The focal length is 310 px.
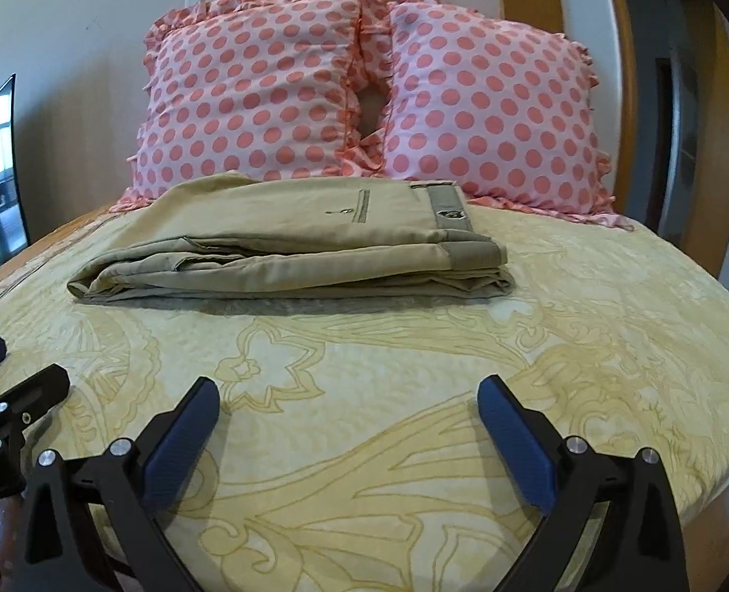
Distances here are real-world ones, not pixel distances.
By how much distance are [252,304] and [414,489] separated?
13.2cm

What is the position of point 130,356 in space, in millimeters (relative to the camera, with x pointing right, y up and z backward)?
(-120, -31, -124)

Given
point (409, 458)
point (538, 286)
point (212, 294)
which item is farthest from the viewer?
point (538, 286)

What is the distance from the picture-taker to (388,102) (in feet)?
1.618

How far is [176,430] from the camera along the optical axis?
0.241 feet

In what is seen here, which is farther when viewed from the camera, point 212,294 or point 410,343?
point 212,294

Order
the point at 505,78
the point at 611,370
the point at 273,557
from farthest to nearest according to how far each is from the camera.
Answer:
the point at 505,78 → the point at 611,370 → the point at 273,557

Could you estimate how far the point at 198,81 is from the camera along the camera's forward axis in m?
0.393

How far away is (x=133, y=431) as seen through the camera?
0.089 m

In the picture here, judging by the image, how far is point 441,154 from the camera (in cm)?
40.9

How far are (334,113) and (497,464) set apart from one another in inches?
19.70

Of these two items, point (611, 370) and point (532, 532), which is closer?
point (532, 532)

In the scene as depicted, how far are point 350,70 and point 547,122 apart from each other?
33.4 cm

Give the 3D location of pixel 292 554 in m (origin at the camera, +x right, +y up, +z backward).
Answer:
(-0.019, -0.072, -0.063)

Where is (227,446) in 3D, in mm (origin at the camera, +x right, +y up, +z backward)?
(-48, -53, -92)

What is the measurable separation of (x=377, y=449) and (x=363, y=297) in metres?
0.099

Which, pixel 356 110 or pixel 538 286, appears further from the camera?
pixel 356 110

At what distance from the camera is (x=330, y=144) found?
1.443ft

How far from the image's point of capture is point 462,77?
1.190 feet

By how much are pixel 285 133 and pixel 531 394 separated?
46.4 centimetres

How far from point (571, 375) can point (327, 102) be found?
48.8 cm

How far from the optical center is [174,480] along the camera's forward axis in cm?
6.5

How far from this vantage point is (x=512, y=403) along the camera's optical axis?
0.291 feet
